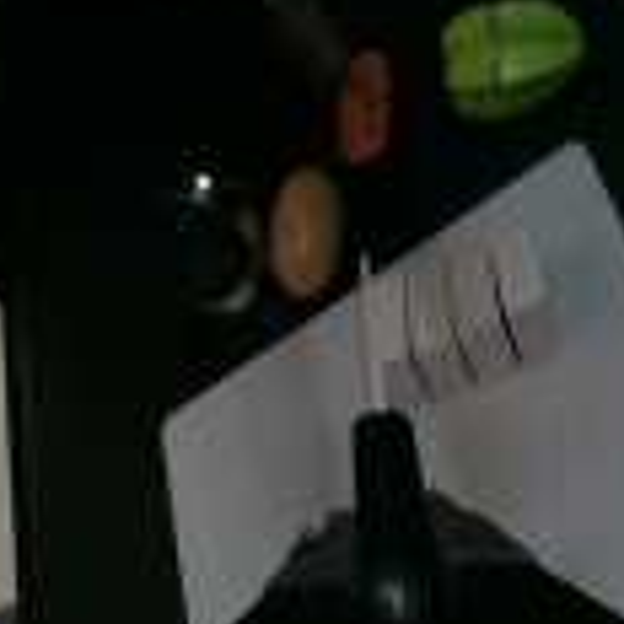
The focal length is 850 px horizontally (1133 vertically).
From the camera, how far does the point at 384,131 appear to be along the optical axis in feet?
1.612

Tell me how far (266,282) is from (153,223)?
0.122m

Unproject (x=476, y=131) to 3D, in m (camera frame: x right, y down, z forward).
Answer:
(0.097, -0.078, 0.504)

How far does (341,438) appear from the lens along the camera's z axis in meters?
0.457

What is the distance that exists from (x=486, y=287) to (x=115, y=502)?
0.250 m

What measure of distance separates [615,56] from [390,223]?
0.145m

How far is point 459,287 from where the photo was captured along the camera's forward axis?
415 mm

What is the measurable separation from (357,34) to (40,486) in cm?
30.5

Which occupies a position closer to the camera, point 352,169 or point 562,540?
point 562,540

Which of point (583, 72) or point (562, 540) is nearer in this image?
point (562, 540)

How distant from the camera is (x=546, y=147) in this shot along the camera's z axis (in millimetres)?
477

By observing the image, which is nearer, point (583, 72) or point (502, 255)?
point (502, 255)

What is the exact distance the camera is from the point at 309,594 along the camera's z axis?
10.6cm

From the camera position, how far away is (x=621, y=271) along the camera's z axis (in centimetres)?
42.4

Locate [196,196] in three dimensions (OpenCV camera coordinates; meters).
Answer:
(-0.064, -0.048, 0.488)

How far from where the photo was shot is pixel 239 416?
1.626 ft

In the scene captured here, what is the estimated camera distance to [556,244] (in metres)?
0.448
